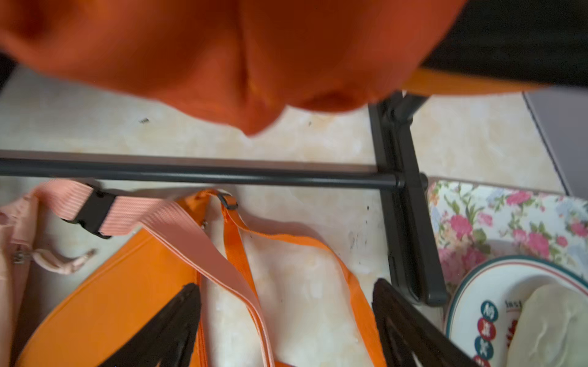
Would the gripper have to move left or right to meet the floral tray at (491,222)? right
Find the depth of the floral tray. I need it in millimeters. 253
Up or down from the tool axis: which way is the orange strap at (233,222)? down
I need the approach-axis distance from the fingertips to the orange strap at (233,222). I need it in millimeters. 115
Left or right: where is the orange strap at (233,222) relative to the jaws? left
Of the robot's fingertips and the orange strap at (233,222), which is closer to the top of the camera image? the orange strap at (233,222)
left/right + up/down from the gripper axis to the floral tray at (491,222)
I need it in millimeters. 246 right, 72 down
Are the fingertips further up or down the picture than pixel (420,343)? up
